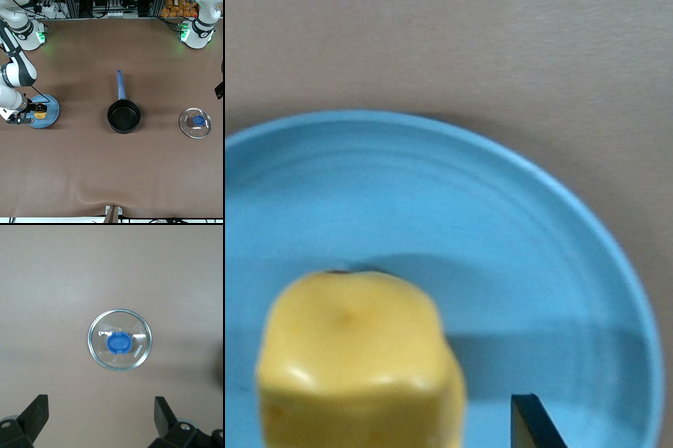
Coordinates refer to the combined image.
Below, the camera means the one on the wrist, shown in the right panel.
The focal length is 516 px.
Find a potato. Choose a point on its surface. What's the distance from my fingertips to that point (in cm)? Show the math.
Where the fingertips would meet: at (362, 415), depth: about 16.4 cm
Potato: at (360, 405), depth: about 15.8 cm
Ahead = object depth - fingertip depth = 15.8 - 16.4 = -0.6 cm
Right of the fingertips: about 0.0 cm
Down from the fingertips: about -0.5 cm
Distance = sqrt(ahead^2 + right^2 + down^2) = sqrt((-0.6)^2 + 0.0^2 + (-0.5)^2) = 0.8 cm
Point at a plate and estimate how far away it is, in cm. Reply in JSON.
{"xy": [526, 253], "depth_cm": 17.8}
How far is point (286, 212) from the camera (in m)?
0.18
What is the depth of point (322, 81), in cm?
18.0
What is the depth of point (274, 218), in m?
0.19
